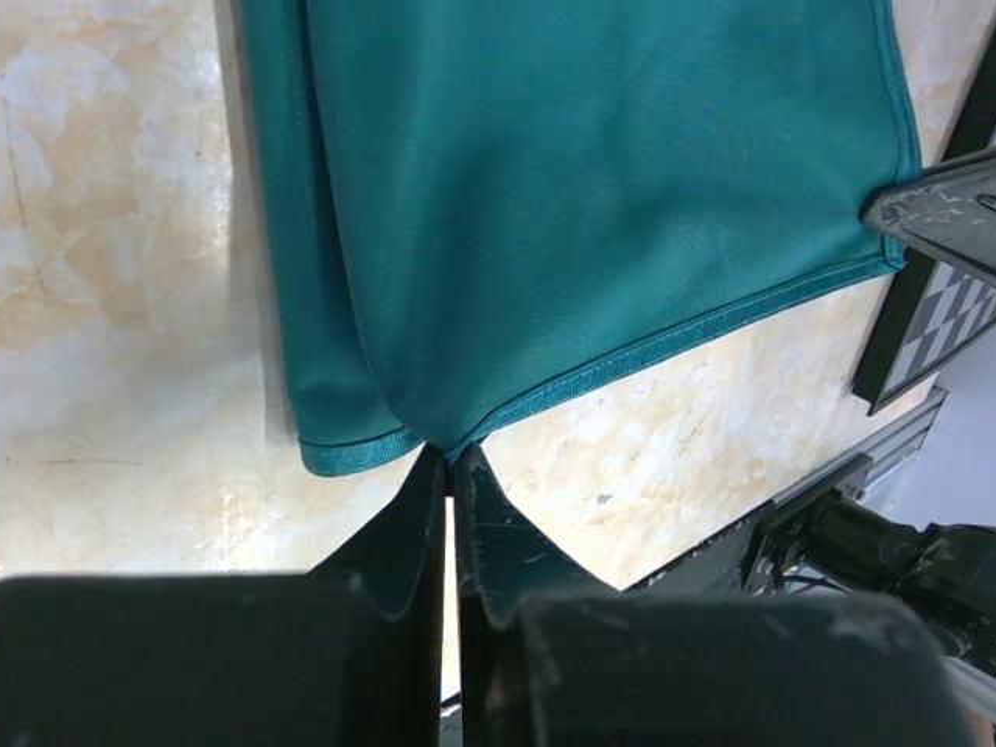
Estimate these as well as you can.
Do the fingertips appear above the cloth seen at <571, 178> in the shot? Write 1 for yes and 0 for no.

0.

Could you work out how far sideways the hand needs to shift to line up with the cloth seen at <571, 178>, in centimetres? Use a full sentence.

I need to move sideways to line up with the cloth seen at <571, 178>, and the move is 3.1 centimetres right.

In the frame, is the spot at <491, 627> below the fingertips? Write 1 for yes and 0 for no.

1.

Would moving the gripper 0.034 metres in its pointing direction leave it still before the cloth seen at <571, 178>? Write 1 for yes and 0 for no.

1

